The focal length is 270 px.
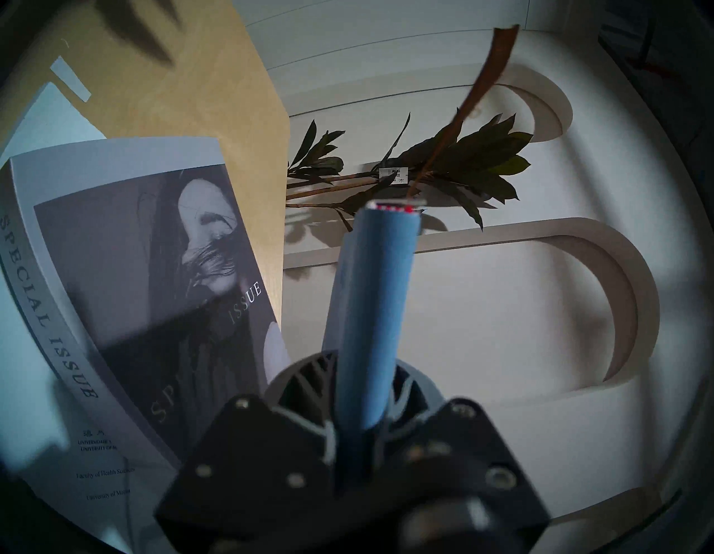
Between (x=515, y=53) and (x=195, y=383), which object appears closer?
(x=195, y=383)

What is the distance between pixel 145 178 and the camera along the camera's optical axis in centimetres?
13.4

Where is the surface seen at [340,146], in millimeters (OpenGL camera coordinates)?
(-86, 897, -1812)

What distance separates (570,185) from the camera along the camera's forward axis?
4.032ft

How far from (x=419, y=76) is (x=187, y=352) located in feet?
7.384

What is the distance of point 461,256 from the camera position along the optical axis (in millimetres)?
1420

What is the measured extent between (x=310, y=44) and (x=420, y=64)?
875 mm

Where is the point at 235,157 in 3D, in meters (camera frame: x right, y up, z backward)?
(-0.154, 0.156, -0.337)

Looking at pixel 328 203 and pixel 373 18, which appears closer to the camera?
pixel 328 203

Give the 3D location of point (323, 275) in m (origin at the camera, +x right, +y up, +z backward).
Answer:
(-0.168, 0.007, -1.529)

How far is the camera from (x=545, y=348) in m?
1.195

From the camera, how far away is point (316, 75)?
6.185 feet

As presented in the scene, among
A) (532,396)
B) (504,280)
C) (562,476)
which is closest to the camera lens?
(562,476)

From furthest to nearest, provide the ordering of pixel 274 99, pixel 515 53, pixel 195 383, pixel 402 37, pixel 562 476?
pixel 402 37
pixel 515 53
pixel 562 476
pixel 274 99
pixel 195 383

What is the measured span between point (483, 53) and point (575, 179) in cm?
120.2

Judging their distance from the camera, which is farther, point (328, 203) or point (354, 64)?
point (354, 64)

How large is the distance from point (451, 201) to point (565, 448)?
1.190 meters

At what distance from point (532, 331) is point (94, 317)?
4.971 feet

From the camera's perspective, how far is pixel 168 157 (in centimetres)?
15.1

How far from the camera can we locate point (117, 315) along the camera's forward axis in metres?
0.111

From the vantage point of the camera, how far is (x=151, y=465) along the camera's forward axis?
130 millimetres

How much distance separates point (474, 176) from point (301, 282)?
3.359 ft

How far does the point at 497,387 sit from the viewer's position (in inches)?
46.50
